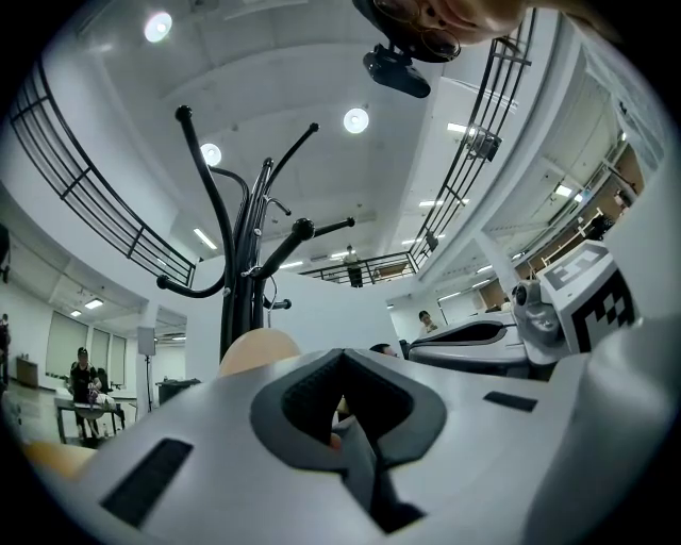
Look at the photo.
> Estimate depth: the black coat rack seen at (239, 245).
approx. 0.22 meters
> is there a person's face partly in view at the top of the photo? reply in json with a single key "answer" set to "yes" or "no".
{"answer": "yes"}
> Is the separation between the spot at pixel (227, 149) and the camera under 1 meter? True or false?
false
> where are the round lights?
on the ceiling
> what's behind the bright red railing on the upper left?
the railing on the upper left is actually black, not red, and there's a pale wall by it.
